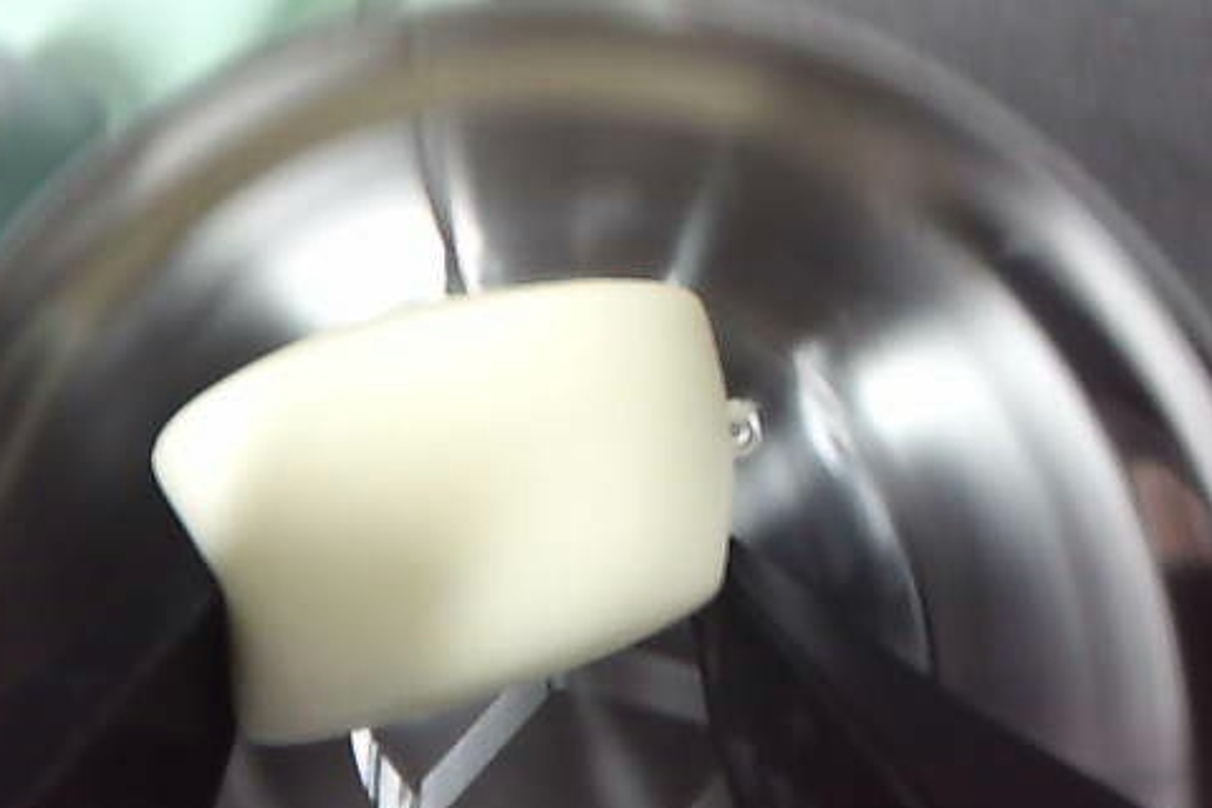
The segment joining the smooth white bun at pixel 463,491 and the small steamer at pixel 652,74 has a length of 53 mm.
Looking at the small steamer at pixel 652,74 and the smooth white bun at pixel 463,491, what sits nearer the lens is the smooth white bun.
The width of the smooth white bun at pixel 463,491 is 35 mm.
